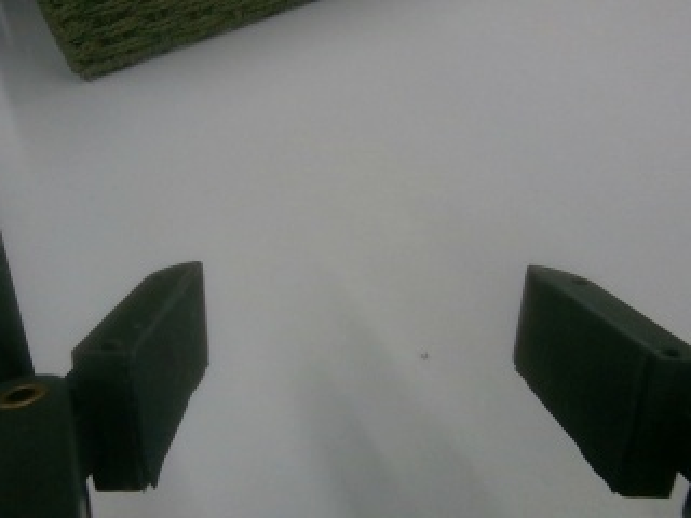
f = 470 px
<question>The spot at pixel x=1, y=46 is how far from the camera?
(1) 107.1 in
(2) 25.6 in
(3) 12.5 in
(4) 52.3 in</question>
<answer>3</answer>
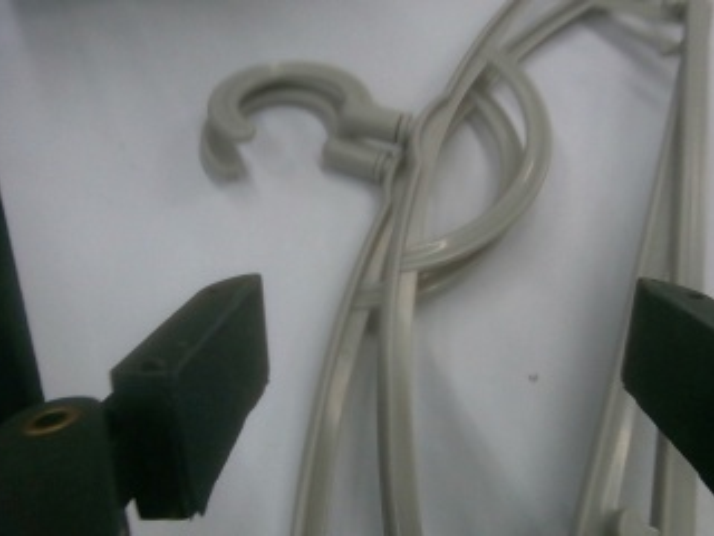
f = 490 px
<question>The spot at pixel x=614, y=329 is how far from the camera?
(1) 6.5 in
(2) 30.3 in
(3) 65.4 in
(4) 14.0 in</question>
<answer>1</answer>
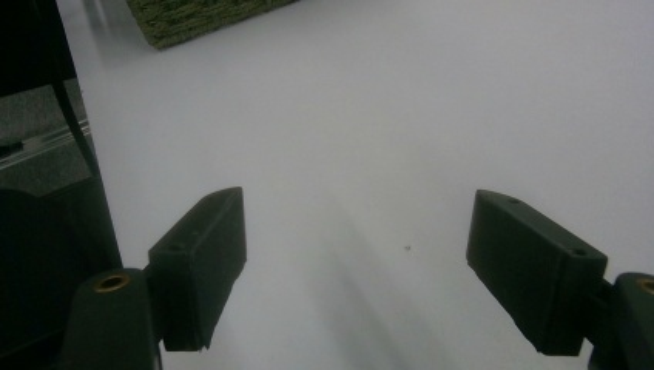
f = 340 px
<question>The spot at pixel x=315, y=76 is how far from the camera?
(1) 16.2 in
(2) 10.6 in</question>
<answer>2</answer>
